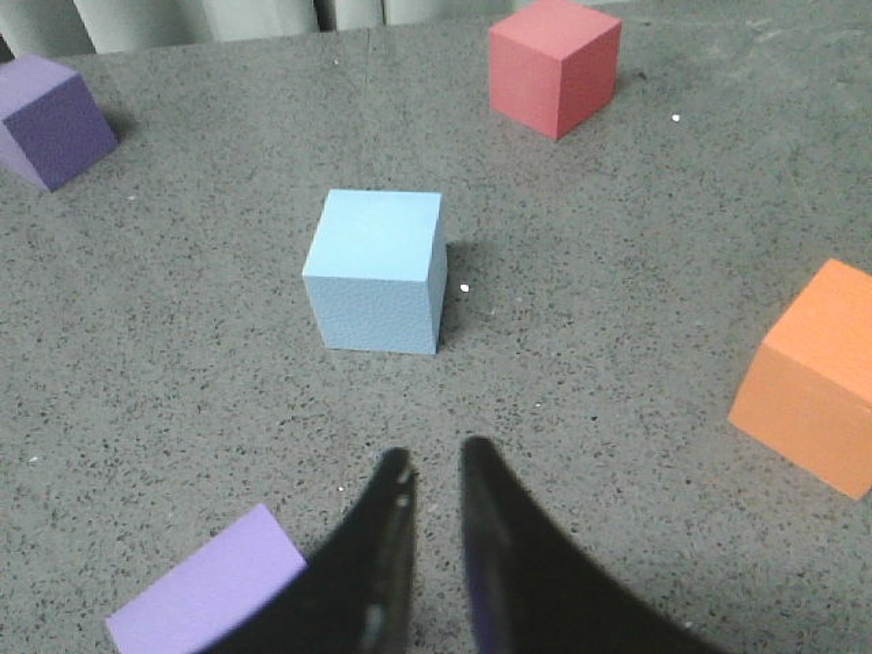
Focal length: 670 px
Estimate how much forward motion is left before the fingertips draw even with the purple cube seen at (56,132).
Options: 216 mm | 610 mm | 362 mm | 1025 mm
362 mm
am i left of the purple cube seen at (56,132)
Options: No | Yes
No
